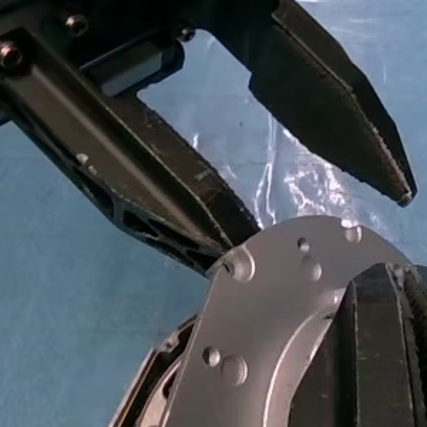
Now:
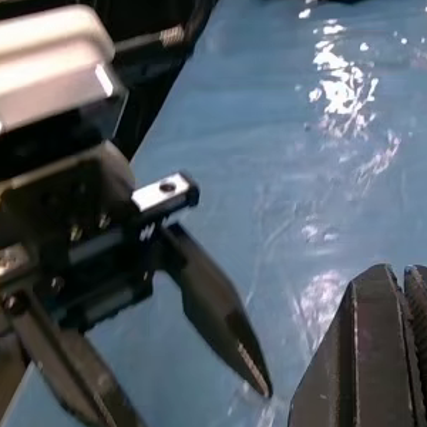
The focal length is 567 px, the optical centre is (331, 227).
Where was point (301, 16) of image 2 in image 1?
out of view
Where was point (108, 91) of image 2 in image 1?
out of view
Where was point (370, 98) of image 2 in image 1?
out of view
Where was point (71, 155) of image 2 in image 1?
out of view
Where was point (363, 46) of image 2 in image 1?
out of view
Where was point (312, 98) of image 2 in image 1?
out of view
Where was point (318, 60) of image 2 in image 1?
out of view
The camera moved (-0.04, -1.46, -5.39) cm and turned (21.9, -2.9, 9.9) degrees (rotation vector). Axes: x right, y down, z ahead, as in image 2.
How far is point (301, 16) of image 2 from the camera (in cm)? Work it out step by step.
In image 1: out of view, so can't triangulate
Estimated depth ≈ 85.7 cm
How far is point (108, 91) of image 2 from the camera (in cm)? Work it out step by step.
In image 1: out of view, so can't triangulate
Estimated depth ≈ 15.4 cm
